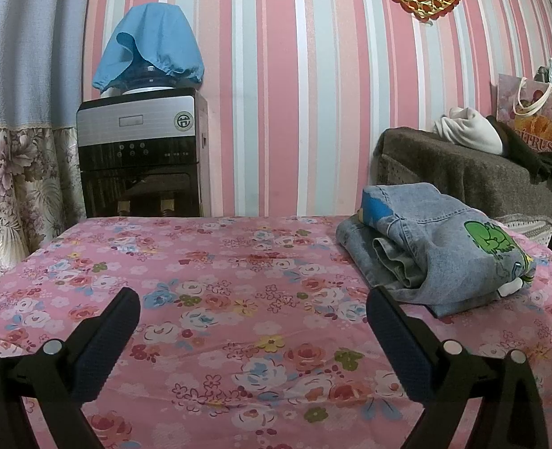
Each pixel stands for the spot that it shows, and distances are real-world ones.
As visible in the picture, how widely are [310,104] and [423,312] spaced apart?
2.878 feet

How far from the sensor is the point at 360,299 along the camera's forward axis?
0.307 metres

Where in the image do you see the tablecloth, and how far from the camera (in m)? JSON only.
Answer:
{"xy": [206, 329], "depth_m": 0.256}

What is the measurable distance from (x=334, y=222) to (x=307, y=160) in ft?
1.715

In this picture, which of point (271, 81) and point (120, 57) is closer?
point (120, 57)

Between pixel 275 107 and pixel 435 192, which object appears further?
pixel 275 107

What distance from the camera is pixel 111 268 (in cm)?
35.1

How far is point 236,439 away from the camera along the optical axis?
0.142 meters

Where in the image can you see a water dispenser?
(143,159)

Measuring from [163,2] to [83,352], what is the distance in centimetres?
117.5

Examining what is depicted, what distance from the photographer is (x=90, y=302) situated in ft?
0.882

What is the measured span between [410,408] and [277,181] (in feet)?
3.099

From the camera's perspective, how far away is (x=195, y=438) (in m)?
0.138

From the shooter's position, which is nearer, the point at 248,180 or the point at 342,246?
the point at 342,246

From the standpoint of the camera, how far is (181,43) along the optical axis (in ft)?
2.079

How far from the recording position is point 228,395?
18.1cm

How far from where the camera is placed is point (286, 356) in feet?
0.735

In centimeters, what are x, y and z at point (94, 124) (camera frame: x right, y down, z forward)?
(-47.8, -26.4, 58.7)

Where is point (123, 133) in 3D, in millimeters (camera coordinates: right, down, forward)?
(-392, -234, 612)
